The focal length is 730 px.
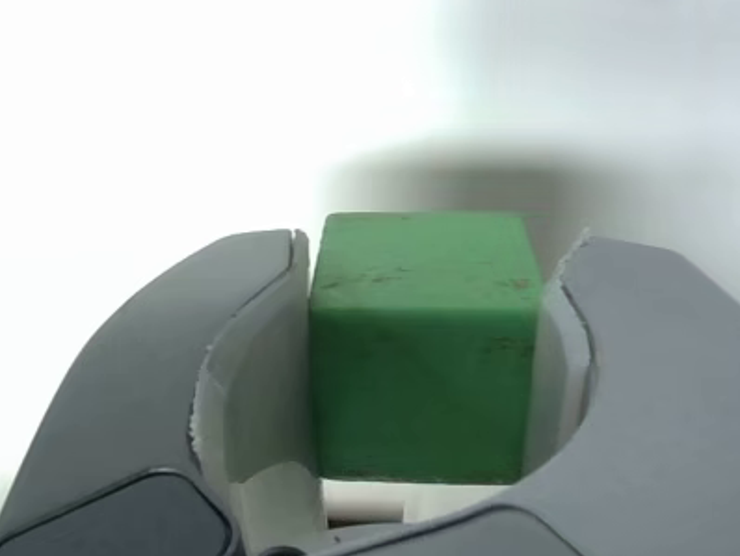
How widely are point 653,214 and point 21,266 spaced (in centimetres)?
21.4

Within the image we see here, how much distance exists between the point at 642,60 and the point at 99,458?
0.619ft

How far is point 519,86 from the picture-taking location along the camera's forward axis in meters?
0.215

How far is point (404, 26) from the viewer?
0.209 metres

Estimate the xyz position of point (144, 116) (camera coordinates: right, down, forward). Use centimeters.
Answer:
(-7.1, -5.1, 22.4)

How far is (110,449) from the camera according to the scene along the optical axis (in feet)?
0.247

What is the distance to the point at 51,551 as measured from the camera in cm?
6.5

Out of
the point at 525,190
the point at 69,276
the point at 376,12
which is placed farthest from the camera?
the point at 69,276

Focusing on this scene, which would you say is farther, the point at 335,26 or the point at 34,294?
the point at 34,294

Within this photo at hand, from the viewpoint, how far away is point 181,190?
235 millimetres

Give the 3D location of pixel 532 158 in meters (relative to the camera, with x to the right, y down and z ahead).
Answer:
(0.048, -0.036, 0.225)

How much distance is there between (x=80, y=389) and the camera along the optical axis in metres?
0.084

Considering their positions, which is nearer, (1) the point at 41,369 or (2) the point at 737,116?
(2) the point at 737,116

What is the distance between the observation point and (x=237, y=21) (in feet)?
0.689

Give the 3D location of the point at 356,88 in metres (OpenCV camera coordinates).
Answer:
(-0.005, -0.056, 0.217)

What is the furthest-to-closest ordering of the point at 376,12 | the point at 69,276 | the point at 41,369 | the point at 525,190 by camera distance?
the point at 41,369 > the point at 69,276 > the point at 525,190 > the point at 376,12

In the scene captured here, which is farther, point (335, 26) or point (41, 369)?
point (41, 369)

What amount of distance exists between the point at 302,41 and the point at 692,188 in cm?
12.4

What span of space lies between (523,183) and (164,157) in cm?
11.3

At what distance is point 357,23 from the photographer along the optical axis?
209 millimetres

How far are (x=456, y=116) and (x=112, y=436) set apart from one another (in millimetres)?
166

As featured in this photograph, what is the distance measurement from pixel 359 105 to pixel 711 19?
97 mm

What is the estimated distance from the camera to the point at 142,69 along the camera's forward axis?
21.8 cm
